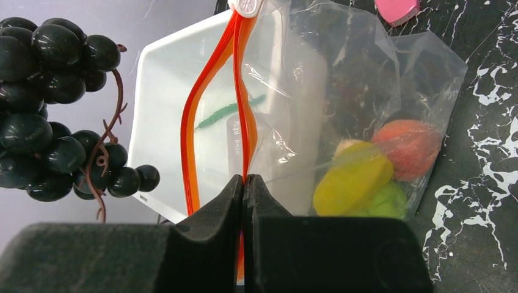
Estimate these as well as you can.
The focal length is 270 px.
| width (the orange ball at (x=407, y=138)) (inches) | 2.4 |
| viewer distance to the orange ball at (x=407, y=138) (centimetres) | 30.5 |
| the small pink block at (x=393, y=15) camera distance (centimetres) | 32.8 |
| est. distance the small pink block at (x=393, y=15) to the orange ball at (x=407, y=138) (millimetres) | 157 |
